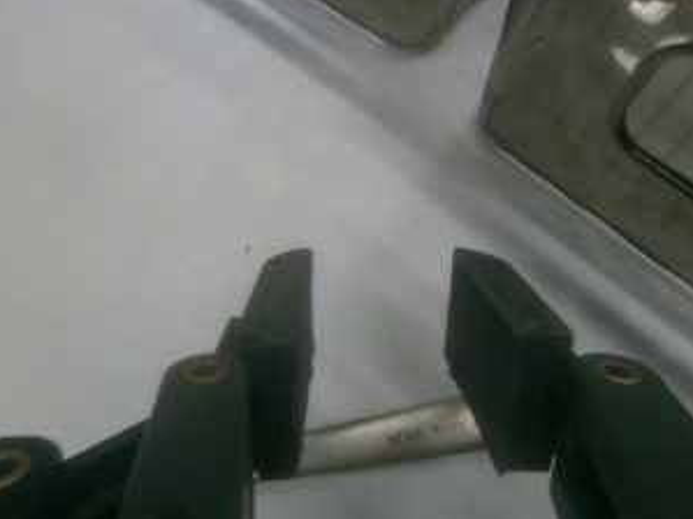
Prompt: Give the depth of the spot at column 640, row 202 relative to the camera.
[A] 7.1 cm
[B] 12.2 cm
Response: B

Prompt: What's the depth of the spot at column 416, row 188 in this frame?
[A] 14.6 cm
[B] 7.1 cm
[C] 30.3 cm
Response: A

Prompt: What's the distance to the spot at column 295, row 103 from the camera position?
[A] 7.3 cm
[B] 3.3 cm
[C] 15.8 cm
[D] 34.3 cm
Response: C

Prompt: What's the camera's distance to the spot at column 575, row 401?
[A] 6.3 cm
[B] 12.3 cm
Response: A

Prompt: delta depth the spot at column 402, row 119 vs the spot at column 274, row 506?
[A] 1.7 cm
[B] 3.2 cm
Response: B

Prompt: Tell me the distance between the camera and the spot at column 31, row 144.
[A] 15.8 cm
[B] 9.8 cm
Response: A

